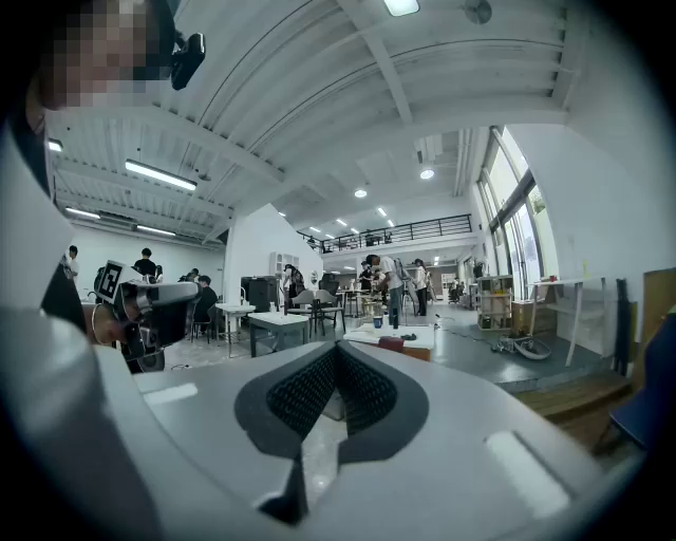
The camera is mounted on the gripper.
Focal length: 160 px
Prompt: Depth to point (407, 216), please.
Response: ~7273 millimeters

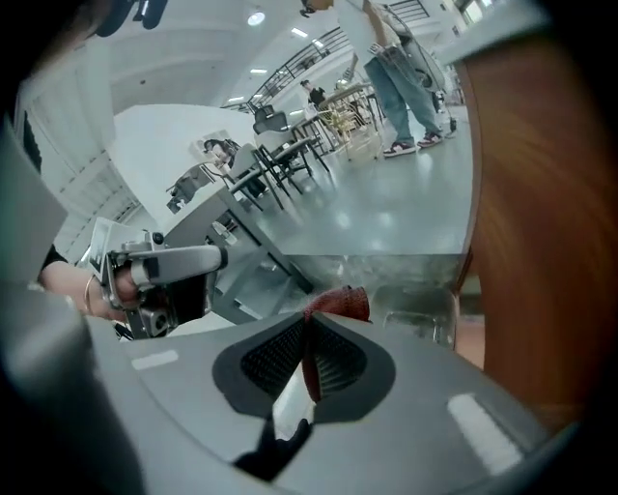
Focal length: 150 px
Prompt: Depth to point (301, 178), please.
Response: ~2062 millimeters

